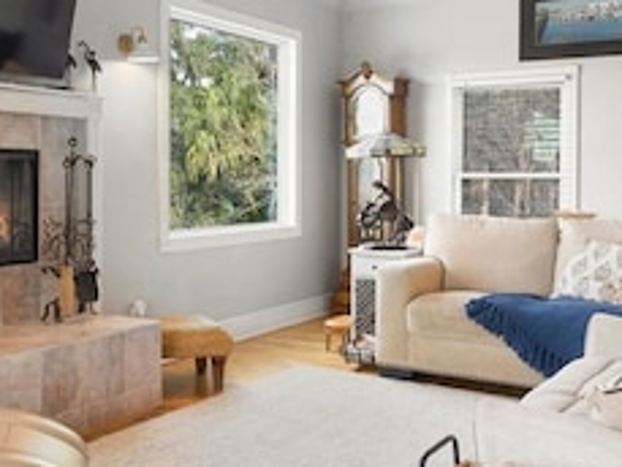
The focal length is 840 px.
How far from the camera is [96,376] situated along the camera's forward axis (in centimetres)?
390

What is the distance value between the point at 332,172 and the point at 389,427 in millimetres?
3487

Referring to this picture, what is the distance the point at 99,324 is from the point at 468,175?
3.69m

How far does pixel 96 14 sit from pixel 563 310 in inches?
119

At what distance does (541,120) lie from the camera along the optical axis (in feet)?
21.6

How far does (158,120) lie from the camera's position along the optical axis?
205 inches

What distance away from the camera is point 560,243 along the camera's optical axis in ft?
16.4

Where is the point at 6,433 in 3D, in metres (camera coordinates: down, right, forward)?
(0.58, -0.89, 2.38)

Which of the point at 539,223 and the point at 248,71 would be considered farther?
the point at 248,71

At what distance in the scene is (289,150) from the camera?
21.8ft

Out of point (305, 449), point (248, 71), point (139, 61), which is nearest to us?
point (305, 449)

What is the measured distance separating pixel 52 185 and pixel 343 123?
330cm

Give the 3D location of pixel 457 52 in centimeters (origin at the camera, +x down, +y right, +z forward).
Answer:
(-144, 114, 677)

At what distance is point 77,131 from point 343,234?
3145 mm

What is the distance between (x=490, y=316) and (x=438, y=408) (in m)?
0.56

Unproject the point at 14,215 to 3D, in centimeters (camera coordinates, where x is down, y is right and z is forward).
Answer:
(-9, -155, 423)

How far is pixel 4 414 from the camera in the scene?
2550mm

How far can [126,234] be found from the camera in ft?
16.4

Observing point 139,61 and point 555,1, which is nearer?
point 139,61

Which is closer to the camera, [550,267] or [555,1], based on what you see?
[550,267]

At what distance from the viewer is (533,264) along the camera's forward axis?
495cm

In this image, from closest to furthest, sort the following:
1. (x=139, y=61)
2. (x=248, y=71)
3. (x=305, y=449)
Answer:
(x=305, y=449), (x=139, y=61), (x=248, y=71)

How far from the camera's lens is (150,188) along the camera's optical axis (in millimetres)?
5173
